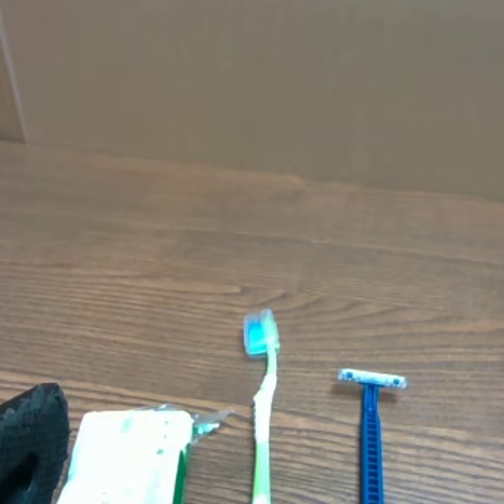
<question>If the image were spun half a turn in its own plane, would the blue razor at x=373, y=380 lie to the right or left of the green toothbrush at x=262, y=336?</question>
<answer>left</answer>
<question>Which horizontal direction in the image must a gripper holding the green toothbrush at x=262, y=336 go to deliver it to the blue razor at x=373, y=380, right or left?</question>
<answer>right</answer>
